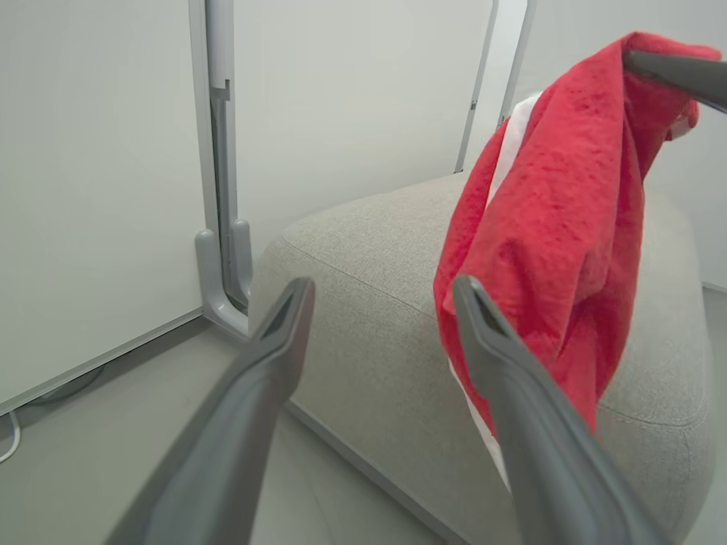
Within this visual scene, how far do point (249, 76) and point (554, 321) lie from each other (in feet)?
2.177

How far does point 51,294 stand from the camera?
1.763 ft

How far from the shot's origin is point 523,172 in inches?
8.42

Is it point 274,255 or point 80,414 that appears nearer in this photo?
point 274,255

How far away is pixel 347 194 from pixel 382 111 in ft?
0.789

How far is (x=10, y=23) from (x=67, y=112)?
4.10 inches

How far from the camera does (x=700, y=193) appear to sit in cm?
102.1

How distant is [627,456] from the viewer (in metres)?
0.269

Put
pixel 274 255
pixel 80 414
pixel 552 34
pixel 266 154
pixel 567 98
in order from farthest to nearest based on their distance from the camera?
pixel 552 34 > pixel 266 154 > pixel 80 414 > pixel 274 255 > pixel 567 98

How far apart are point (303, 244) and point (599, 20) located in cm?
117.2

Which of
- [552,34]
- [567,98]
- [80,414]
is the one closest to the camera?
[567,98]

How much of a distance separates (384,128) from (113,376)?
2.752 ft

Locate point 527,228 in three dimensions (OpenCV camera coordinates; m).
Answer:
(0.092, -0.024, 0.199)

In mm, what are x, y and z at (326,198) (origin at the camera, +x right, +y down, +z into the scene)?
(-92, -187, 940)

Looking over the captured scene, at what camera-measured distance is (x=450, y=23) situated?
1048mm

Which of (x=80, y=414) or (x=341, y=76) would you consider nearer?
(x=80, y=414)

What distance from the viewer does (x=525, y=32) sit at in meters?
1.148

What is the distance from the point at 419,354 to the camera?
364mm

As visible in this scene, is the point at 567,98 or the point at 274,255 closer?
the point at 567,98

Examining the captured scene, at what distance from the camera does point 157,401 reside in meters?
0.657

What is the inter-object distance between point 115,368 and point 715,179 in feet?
5.238

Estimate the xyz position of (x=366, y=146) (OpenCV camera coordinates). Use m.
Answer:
(0.009, -0.337, 0.981)

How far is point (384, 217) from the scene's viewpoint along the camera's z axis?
1.721 feet
